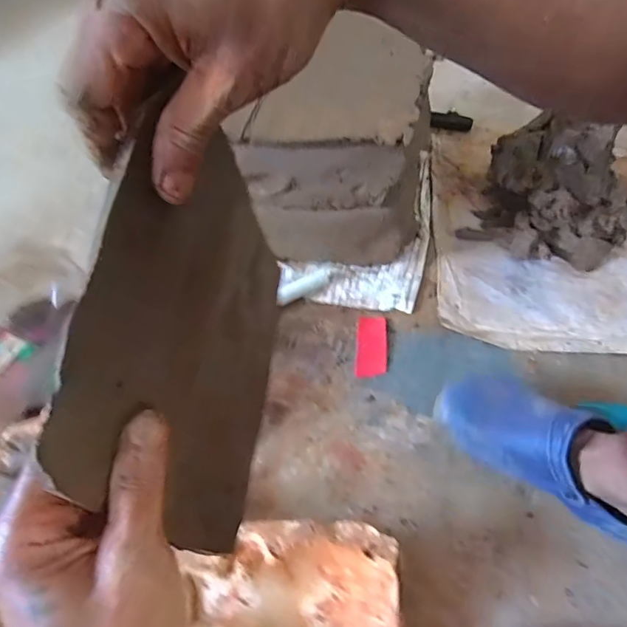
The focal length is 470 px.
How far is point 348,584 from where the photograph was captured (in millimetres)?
486

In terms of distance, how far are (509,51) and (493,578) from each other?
51.3cm

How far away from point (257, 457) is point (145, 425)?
423 mm

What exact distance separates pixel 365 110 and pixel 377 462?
1.525ft

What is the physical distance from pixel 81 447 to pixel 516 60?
0.267 meters

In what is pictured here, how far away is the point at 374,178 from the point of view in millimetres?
641

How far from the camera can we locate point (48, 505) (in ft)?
0.643

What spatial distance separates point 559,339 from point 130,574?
66.9cm

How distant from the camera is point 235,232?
295mm

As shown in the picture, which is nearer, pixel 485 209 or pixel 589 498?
pixel 589 498

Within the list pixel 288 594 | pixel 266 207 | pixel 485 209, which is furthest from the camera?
pixel 485 209

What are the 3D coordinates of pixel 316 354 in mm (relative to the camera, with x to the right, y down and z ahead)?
(4, 62, 710)

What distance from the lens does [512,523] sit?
21.53 inches

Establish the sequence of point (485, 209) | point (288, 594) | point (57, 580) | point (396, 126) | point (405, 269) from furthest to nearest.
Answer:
point (485, 209) > point (405, 269) > point (396, 126) > point (288, 594) > point (57, 580)

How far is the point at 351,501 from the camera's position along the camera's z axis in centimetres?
57.5

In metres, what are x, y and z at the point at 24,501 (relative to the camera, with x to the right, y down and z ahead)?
(-0.116, 0.075, 0.191)

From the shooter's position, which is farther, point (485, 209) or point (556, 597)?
point (485, 209)

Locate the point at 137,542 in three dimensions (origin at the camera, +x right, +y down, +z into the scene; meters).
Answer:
(-0.071, 0.092, 0.191)

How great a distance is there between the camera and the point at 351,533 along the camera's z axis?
473 mm

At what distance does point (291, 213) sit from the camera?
0.718 m

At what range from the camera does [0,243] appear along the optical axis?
790mm

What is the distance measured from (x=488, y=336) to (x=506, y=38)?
0.536 metres
